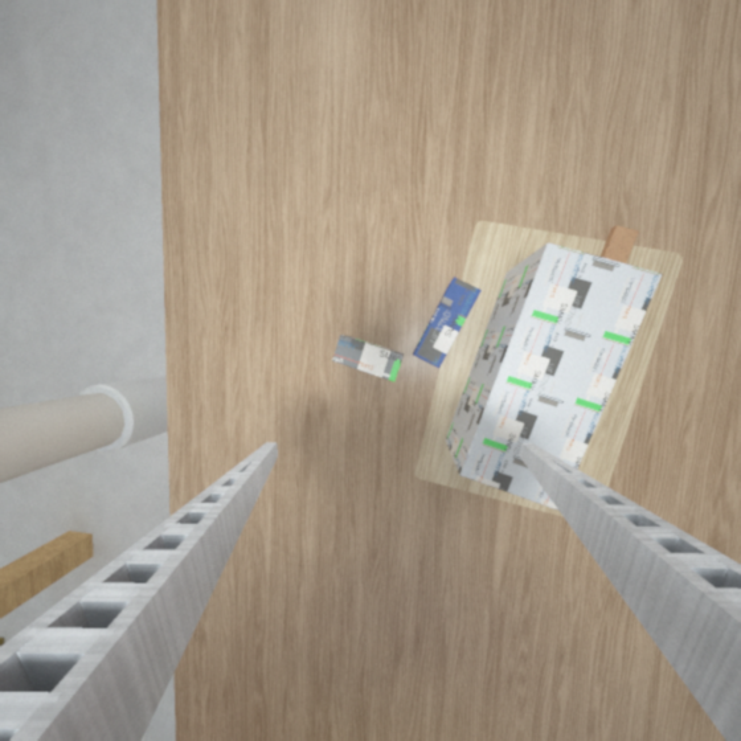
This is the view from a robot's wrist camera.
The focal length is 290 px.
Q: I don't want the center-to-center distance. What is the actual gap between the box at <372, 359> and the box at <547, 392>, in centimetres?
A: 7.8
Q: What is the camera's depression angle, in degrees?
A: 81
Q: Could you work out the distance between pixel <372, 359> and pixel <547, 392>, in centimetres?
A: 15.4
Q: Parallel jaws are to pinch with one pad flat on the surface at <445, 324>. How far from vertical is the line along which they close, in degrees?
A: 0
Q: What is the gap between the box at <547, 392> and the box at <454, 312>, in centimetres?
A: 2.4
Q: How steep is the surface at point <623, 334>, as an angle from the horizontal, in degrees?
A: 0
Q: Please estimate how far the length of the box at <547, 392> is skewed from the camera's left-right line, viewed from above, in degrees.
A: 72
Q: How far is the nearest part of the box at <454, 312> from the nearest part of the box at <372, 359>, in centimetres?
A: 1.0
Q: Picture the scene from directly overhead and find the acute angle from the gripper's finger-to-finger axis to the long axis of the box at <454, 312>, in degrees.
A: 63
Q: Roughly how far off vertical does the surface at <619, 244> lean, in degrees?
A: 90
